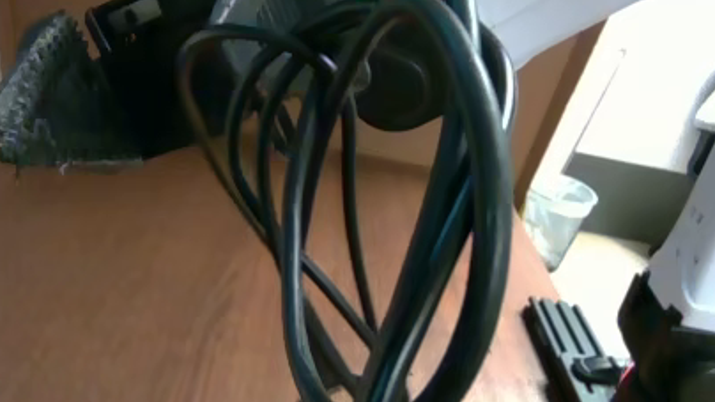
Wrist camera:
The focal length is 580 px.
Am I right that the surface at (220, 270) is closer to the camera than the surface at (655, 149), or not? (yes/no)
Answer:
yes
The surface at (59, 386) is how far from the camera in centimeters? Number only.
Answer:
41.9
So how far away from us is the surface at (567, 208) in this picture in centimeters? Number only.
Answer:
220.2
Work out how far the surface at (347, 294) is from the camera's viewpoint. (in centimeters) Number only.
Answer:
59.5
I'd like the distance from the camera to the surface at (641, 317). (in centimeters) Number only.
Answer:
41.1
